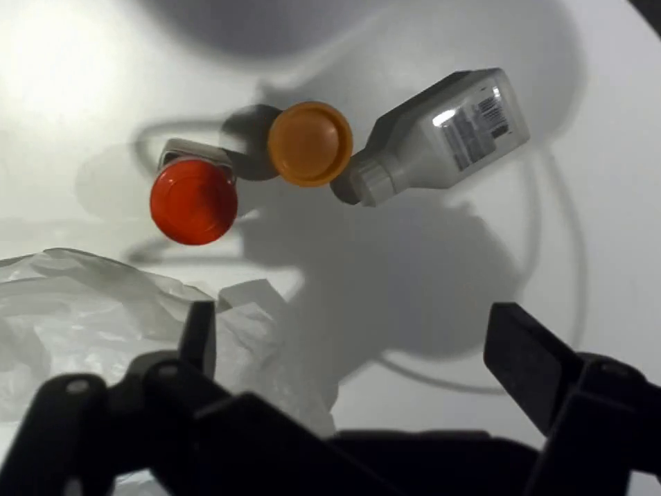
Compared with the left side of the image, does the right side show less or more of the red cap at [191, 192]? Less.
Which way should the camera pan to bring the translucent plastic bag at [53, 313] to the centre of the view, left or right? Left.
